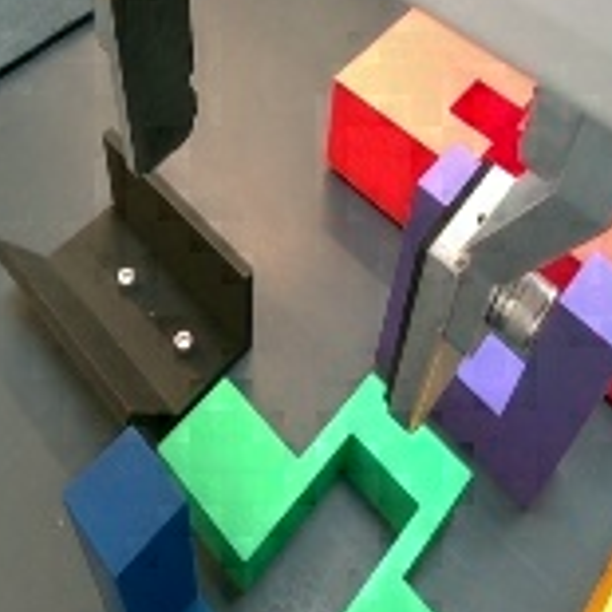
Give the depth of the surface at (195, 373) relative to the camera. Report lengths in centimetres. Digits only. 33.3
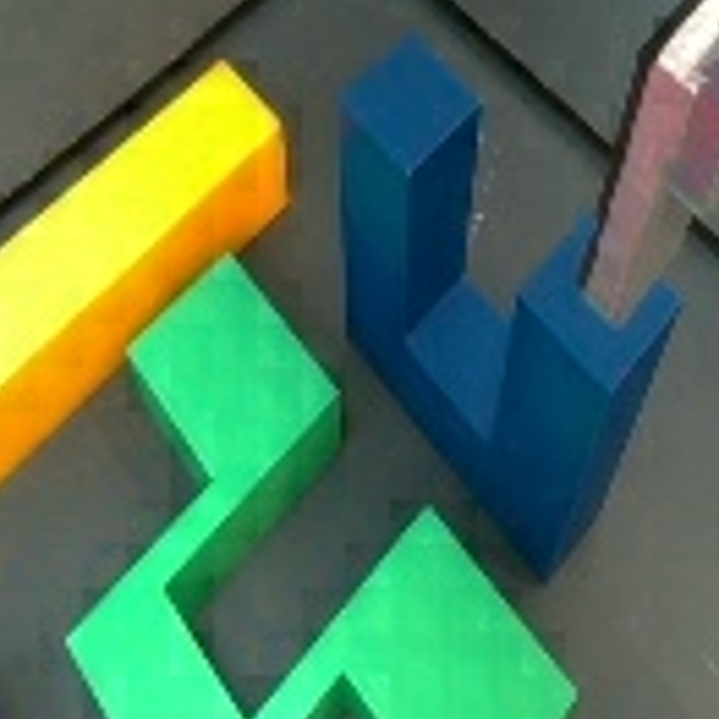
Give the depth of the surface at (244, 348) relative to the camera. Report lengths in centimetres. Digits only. 29.5
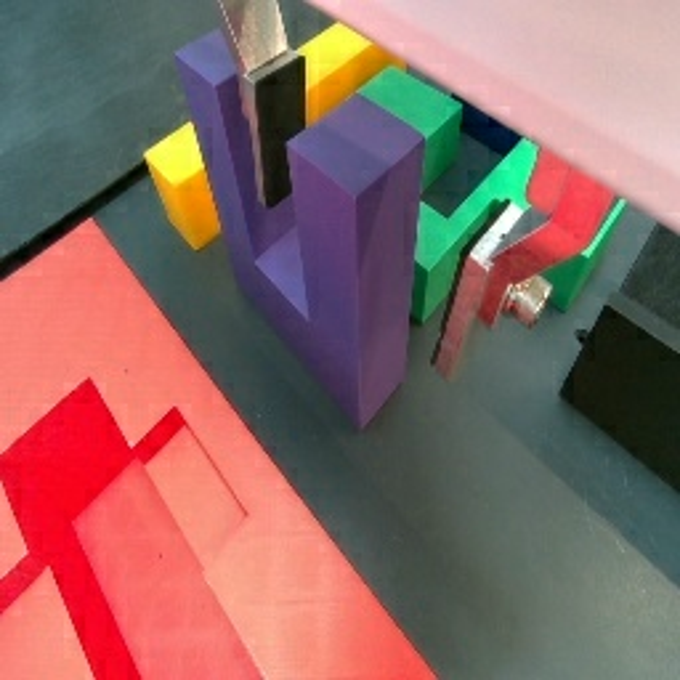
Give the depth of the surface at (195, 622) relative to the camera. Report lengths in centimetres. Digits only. 15.2
